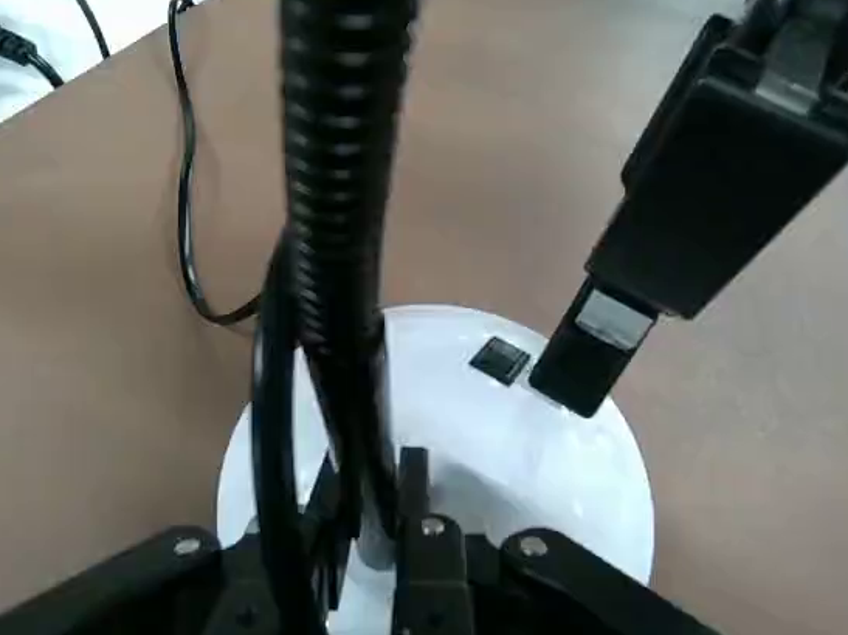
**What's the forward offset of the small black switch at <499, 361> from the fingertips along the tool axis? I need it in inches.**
2.9 in in the pointing direction.

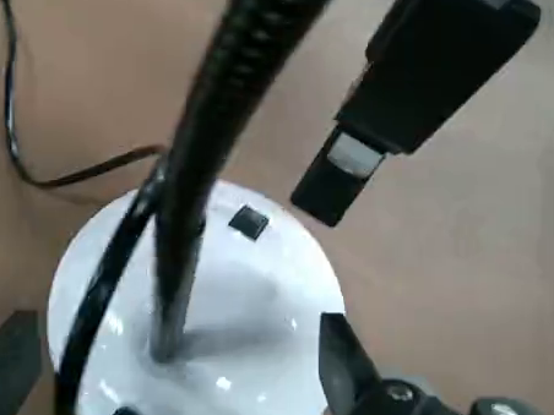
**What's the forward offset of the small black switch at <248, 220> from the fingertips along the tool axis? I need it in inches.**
3.9 in in the pointing direction.

